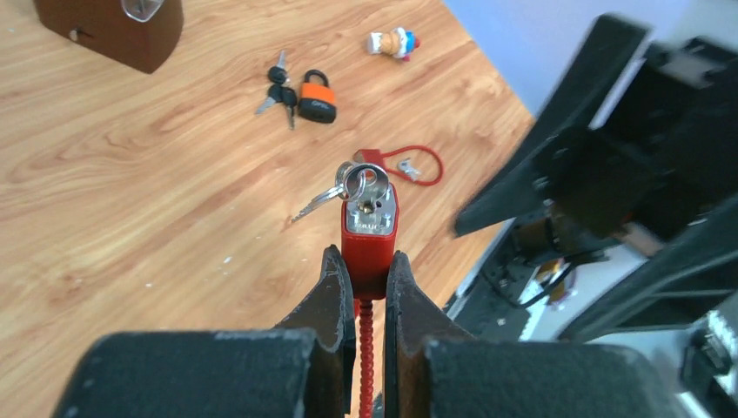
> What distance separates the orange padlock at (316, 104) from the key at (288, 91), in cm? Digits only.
4.0
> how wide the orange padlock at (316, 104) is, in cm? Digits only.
4.1
